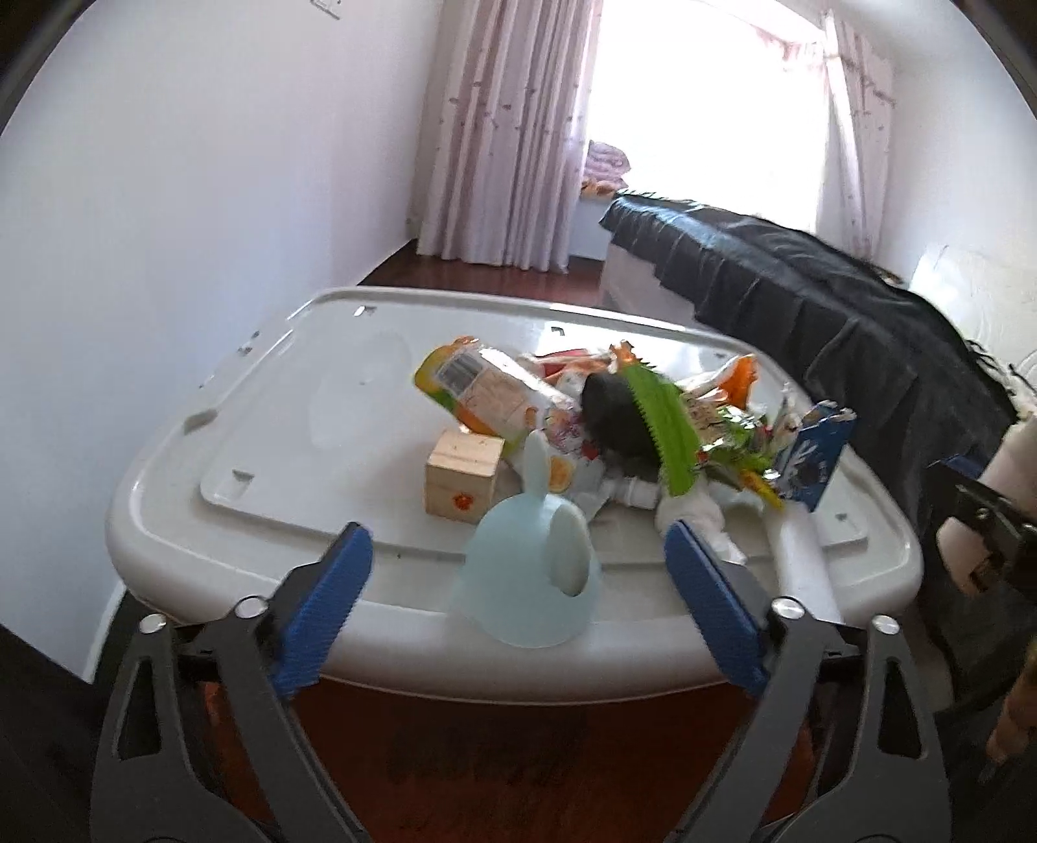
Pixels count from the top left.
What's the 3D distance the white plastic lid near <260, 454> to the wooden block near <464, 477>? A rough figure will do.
147mm
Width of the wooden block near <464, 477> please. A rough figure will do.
35mm
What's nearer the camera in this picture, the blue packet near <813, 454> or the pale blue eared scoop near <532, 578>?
The pale blue eared scoop
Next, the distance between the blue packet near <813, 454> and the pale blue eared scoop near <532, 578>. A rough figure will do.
220mm
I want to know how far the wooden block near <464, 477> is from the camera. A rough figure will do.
196mm
